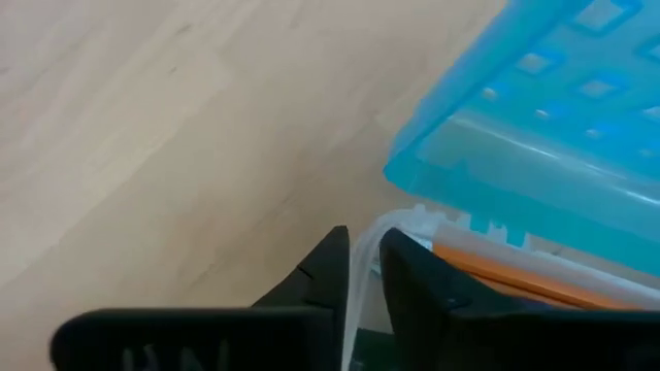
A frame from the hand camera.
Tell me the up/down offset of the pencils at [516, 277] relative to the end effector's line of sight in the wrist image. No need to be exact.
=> down: 2 cm
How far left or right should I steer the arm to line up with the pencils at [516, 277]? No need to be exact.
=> right: 6 cm
